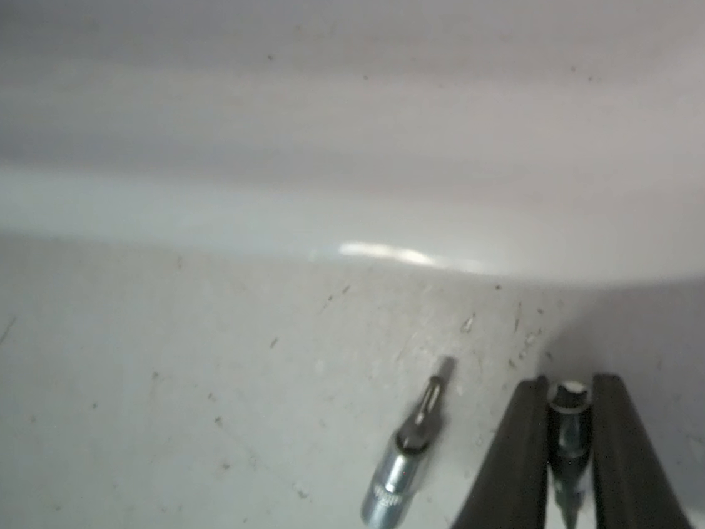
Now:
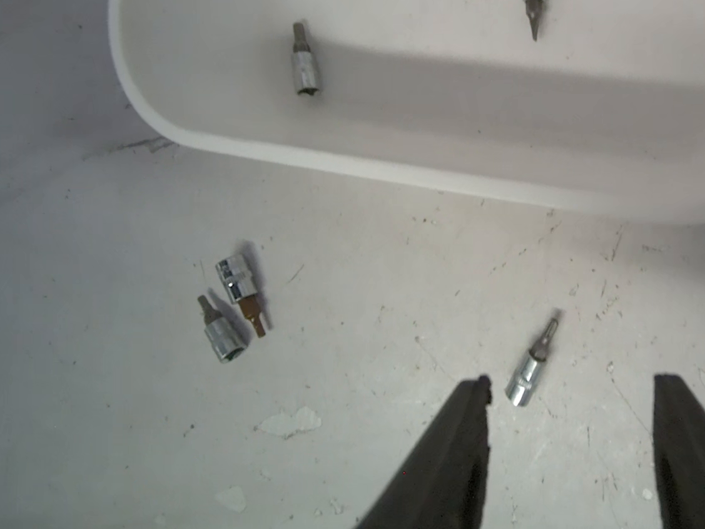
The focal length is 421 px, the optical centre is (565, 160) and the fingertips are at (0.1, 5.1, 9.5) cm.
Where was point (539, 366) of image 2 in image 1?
[412, 462]
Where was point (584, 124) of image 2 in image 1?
[459, 22]
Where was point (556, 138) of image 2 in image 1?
[410, 53]
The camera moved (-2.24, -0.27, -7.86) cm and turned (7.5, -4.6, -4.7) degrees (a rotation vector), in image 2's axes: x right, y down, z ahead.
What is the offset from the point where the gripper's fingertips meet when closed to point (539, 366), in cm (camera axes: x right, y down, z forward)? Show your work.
Same point in image 1: (412, 462)
Lens distortion: small
Corrected for the turn = (412, 462) rotated by (-7.5, 4.6, 4.7) degrees = (407, 529)
Disparity in y = 529 - 366 = 163 px
Pixels from centre = 529 - 160 = 369 px
Depth = (focal length * move down - pixels from centre * move ahead) / disparity = (421 * (-0.27) - 369 * (-7.86)) / 163 = (-113.67 - (-2900.34)) / 163 = 2786.67 / 163 = 17.1 cm
Right of the camera: about -1.1 cm
Down from the camera: about 7.8 cm
Offset = (right, down, depth) - fingertips = (-1.1, 7.8, 17.1) - (0.1, 5.1, 9.5) = (-1.2, 2.7, 7.6) cm
Is that point where the fingertips would close? no
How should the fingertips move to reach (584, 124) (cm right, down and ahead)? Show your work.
Same point in image 1: (459, 22)
Lens distortion: small
Corrected for the turn = (459, 22) rotated by (-7.5, 4.6, 4.7) degrees = (506, 76)
Disparity in x = 506 - 584 = -78 px
Pixels from centre = 506 - 565 = -59 px
Depth = (focal length * move right - pixels from centre * move ahead) / disparity = (421 * (-2.24) - (-59) * (-7.86)) / (-78) = (-943.04 - 463.74) / (-78) = -1406.78 / (-78) = 18.0 cm
Right of the camera = (x - centre x) * depth / focal length = (584 - 565) * 18.0 / 421 = 0.8 cm
Down from the camera = (y - centre y) * depth / focal length = (124 - 160) * 18.0 / 421 = -1.5 cm
Offset = (right, down, depth) - fingertips = (0.8, -1.5, 18.0) - (0.1, 5.1, 9.5) = (0.7, -6.6, 8.5) cm
Is that point where the fingertips would close? no
